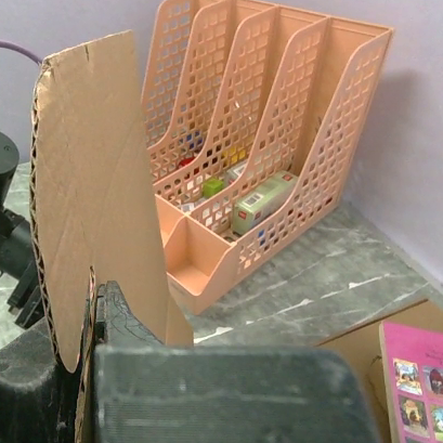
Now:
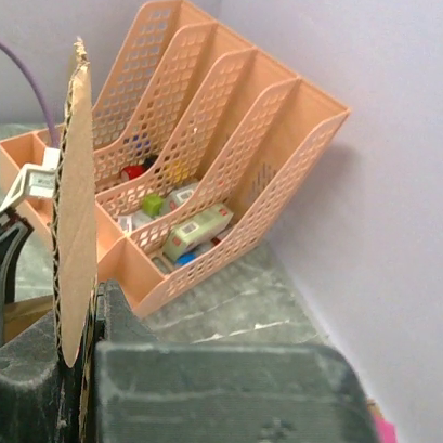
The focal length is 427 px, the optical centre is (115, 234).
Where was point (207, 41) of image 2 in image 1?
[230, 17]
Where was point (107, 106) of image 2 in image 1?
[151, 109]
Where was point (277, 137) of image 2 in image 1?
[324, 84]
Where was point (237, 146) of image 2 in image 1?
[281, 104]
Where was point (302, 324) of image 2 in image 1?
[407, 275]
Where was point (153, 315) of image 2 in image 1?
[232, 291]
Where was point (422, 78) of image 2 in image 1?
out of view
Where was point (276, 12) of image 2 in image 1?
out of view
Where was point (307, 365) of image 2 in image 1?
on the gripper
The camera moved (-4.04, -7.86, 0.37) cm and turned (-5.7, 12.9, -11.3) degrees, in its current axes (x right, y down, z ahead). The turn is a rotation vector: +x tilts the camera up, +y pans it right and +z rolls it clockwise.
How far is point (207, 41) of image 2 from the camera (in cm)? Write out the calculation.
In image 1: (230, 17)
Lens distortion: small
Corrected for the turn = (230, 17) rotated by (5.7, -12.9, 11.3) degrees = (179, -9)
Disparity in y = -9 - 41 = -50 px
Pixels from centre = -9 - 234 = -243 px
Depth = (focal length * move down - pixels from centre * move ahead) / disparity = (427 * (-7.86) - (-243) * 0.37) / (-50) = (-3356.22 - (-89.91)) / (-50) = -3266.31 / (-50) = 65.3 cm
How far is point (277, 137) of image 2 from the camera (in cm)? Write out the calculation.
In image 1: (324, 84)
Lens distortion: small
Corrected for the turn = (324, 84) rotated by (5.7, -12.9, 11.3) degrees = (248, 83)
Disparity in y = 83 - 137 = -54 px
Pixels from centre = 83 - 234 = -151 px
Depth = (focal length * move down - pixels from centre * move ahead) / disparity = (427 * (-7.86) - (-151) * 0.37) / (-54) = (-3356.22 - (-55.87)) / (-54) = -3300.35 / (-54) = 61.1 cm
